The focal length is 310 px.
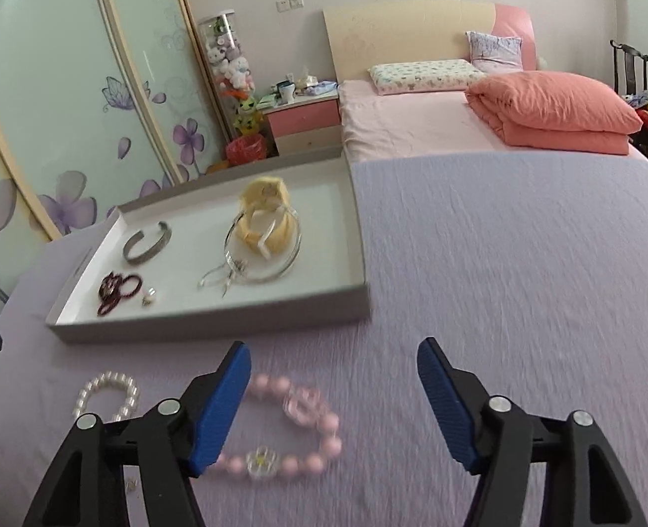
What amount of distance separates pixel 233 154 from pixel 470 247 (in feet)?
6.064

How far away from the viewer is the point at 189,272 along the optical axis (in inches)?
10.57

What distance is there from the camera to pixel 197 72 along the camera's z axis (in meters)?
1.679

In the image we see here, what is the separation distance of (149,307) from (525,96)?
46.48 inches

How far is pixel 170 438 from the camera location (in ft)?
0.204

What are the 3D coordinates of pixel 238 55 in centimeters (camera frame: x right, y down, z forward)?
(-56.0, -133.2, 158.9)

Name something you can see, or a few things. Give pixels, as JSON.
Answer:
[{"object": "pink bead bracelet", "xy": [286, 433]}]

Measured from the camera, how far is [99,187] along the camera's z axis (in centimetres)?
94.4

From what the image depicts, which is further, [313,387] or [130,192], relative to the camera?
[130,192]

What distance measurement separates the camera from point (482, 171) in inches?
11.63

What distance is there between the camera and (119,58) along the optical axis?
3.103 ft

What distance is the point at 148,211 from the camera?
0.365 meters

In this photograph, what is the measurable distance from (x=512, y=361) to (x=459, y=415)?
11.1cm

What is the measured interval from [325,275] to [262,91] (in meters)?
2.132

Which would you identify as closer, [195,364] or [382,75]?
[195,364]

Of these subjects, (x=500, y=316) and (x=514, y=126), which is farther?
(x=514, y=126)

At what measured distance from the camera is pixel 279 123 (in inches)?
69.46

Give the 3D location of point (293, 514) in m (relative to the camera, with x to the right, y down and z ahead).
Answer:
(-0.017, 0.129, 0.118)
